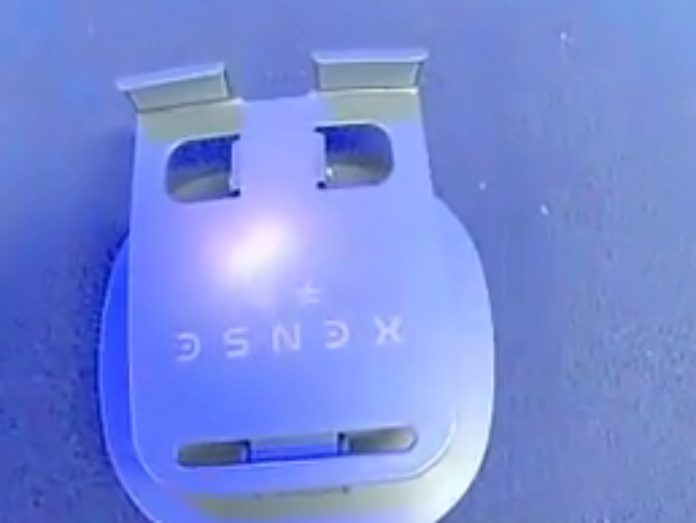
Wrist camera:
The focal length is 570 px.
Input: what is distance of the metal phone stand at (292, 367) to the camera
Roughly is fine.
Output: Approx. 0.10 m
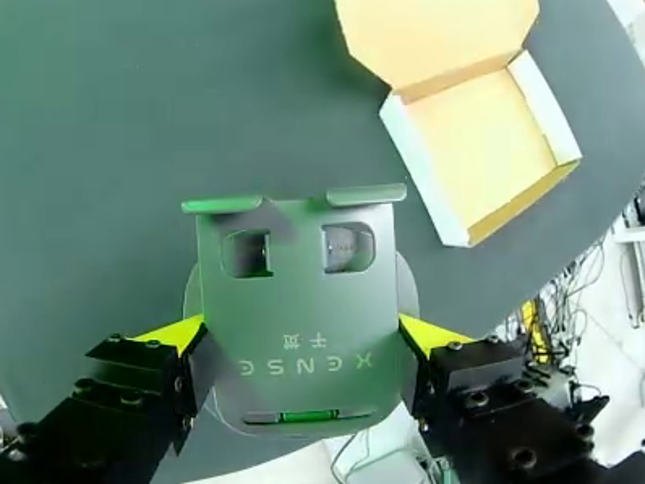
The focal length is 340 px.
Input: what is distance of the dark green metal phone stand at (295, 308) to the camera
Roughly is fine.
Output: Approx. 0.10 m
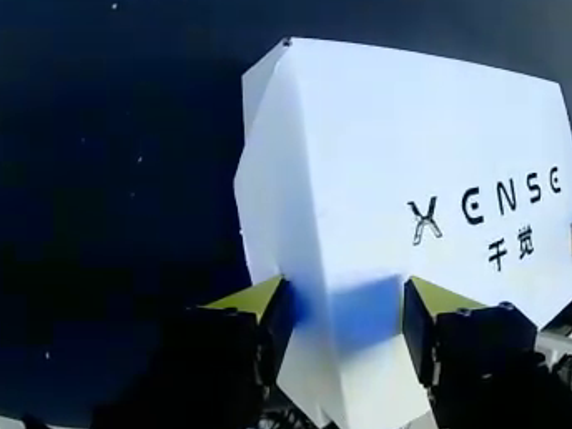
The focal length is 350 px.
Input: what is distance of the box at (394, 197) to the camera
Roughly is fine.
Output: Approx. 0.10 m
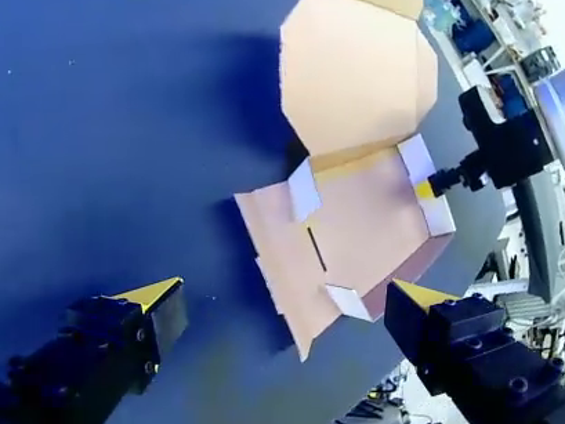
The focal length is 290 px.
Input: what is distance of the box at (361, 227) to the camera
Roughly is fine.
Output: Approx. 0.30 m
